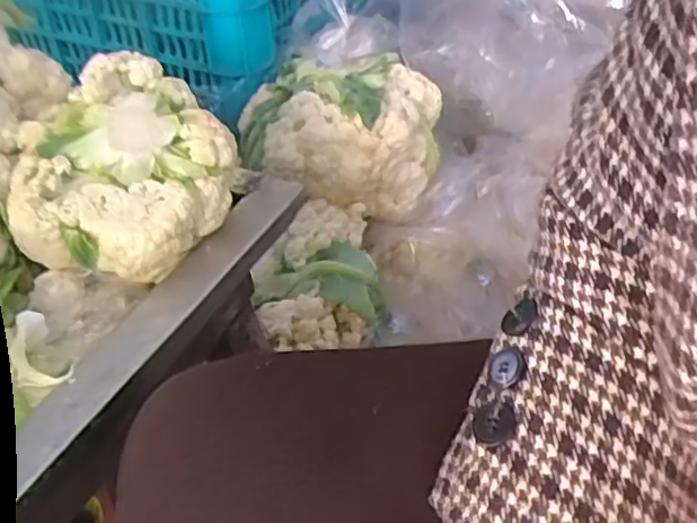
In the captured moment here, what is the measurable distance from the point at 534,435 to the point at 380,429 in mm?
71

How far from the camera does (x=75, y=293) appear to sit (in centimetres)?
44.9

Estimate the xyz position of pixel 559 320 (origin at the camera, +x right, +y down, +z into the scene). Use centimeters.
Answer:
(8.5, 2.4, 28.8)

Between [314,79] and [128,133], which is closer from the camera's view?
[128,133]

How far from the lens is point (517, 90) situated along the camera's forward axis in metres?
0.87

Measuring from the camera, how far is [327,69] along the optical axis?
79.6 cm

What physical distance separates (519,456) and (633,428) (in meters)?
0.04

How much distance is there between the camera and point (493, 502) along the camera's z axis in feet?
0.88

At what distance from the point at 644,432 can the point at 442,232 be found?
1.931 feet

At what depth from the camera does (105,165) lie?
0.45m

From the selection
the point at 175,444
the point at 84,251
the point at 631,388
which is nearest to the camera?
the point at 631,388

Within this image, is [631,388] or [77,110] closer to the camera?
[631,388]

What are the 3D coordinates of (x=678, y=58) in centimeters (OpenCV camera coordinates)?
(10.3, -6.4, 22.4)

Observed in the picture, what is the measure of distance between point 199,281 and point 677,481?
0.971 feet

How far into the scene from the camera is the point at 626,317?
0.27 m

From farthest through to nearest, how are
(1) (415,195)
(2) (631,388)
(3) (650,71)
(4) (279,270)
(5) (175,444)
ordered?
1. (1) (415,195)
2. (4) (279,270)
3. (5) (175,444)
4. (2) (631,388)
5. (3) (650,71)

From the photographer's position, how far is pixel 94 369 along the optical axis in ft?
1.31

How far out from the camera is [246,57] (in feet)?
2.98

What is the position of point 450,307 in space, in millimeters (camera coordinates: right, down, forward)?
(113, 51, 791)

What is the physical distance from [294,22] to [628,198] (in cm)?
78.0

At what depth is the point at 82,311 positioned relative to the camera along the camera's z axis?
445mm

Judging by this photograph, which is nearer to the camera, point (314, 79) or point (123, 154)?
point (123, 154)

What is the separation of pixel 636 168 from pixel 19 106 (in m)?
0.43
